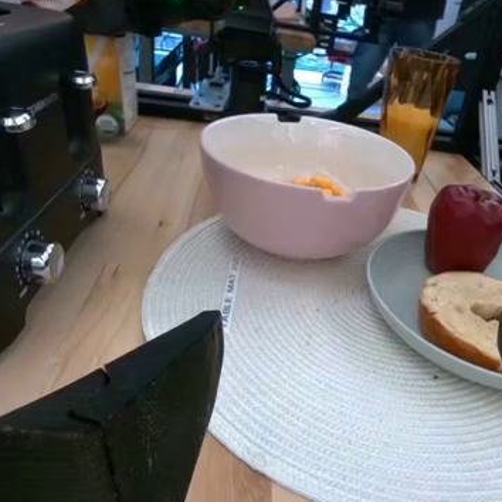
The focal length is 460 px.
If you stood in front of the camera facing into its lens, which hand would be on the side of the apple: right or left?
left
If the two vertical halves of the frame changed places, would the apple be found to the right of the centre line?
no
